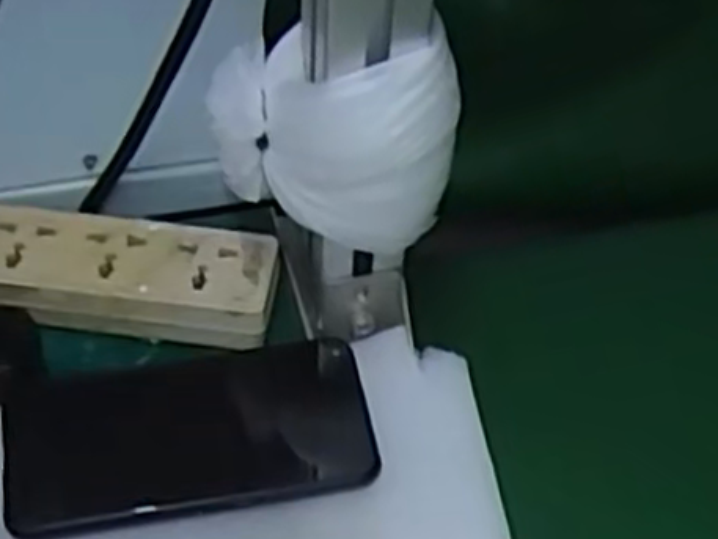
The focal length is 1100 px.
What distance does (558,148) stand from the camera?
640 millimetres

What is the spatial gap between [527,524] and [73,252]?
0.363m

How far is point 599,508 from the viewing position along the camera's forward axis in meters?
0.704

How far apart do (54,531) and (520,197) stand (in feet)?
1.102

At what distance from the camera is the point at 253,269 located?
0.522 m

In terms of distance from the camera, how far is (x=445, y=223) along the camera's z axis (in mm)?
661

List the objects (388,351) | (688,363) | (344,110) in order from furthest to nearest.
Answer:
(688,363) > (388,351) > (344,110)

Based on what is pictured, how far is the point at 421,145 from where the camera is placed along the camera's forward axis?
0.419 metres

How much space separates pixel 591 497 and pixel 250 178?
1.217ft

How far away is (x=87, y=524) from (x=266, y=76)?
0.196 m

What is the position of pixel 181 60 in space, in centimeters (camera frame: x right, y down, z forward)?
(-8.4, -9.9, 51.9)

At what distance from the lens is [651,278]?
650 mm

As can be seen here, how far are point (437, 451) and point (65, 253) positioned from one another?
203 millimetres

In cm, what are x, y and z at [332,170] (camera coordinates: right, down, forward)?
(-1.0, -3.8, 42.0)

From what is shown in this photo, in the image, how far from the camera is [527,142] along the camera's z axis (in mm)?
633

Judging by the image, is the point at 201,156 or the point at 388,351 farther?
the point at 201,156

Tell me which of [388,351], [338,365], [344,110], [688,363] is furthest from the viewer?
[688,363]

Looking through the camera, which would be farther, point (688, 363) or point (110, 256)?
point (688, 363)

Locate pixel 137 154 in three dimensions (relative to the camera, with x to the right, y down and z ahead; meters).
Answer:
(-0.113, -0.058, 0.557)

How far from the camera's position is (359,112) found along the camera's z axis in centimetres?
40.7

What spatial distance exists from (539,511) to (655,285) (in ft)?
0.567

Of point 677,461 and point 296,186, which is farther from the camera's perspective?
point 677,461

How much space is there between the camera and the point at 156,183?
57.5 centimetres
